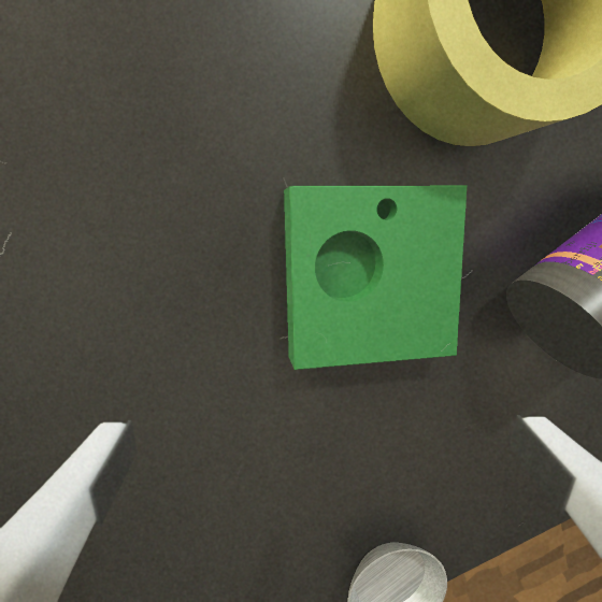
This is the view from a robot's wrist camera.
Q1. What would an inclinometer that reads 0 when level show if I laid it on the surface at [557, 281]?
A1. roughly 71°

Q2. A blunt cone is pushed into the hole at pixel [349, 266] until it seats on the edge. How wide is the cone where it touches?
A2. roughly 3.3 cm

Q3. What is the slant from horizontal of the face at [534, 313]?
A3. roughly 90°

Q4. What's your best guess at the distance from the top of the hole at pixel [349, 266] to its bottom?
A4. roughly 1.0 cm

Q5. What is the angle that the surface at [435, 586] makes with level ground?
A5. roughly 60°

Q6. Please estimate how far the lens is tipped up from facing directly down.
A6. roughly 15°

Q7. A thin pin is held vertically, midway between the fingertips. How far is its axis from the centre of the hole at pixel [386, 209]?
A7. roughly 7.5 cm

